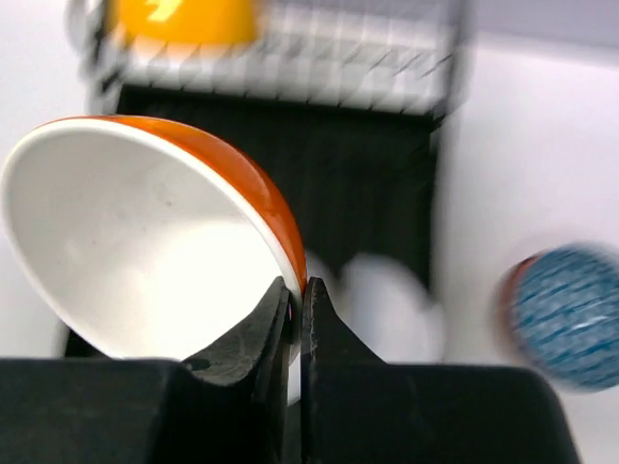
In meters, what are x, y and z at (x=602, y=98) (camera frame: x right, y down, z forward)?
(0.334, -0.152, 0.472)

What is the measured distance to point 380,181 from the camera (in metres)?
0.412

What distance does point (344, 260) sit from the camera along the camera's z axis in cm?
40.0

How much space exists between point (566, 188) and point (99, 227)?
18.22 inches

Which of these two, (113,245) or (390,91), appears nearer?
(113,245)

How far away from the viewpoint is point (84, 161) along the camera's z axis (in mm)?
147

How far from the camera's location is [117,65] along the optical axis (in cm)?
30.4

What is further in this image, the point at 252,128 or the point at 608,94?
the point at 608,94

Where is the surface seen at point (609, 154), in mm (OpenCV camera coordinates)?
(334, -86, 460)

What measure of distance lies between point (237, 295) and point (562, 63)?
0.493 m

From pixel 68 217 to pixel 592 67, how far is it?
557 mm

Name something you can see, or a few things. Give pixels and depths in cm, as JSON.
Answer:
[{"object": "yellow bowl", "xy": [183, 8], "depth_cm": 27.3}, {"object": "orange bowl", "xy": [145, 248], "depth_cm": 18.1}, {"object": "blue bowl", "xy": [573, 318], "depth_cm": 33.5}]

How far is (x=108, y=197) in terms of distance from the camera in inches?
6.49

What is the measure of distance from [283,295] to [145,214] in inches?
3.32

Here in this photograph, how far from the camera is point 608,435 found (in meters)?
0.406

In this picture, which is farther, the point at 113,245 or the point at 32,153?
the point at 113,245

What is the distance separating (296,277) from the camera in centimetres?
12.7

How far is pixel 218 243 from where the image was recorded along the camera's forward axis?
17.8 cm
